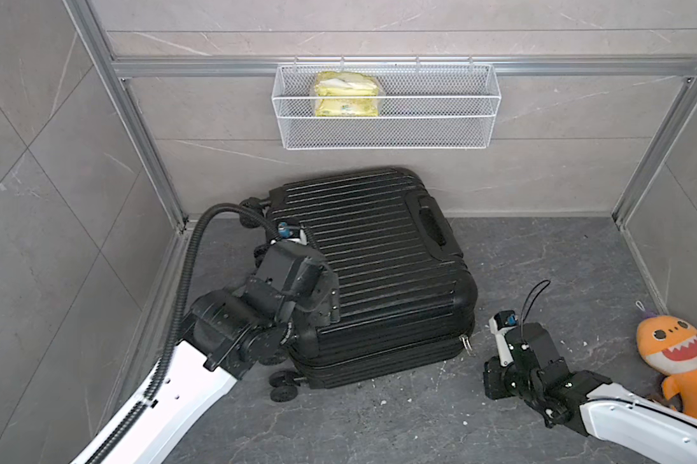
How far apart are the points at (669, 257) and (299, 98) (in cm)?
92.0
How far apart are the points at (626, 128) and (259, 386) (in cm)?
99.1
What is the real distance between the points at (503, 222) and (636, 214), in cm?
36.0
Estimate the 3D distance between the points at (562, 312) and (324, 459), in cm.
60.7
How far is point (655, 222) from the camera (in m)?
1.148
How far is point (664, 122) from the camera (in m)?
1.045
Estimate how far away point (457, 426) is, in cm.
88.5
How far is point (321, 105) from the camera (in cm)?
88.6
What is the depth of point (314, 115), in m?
0.894
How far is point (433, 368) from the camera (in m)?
0.956
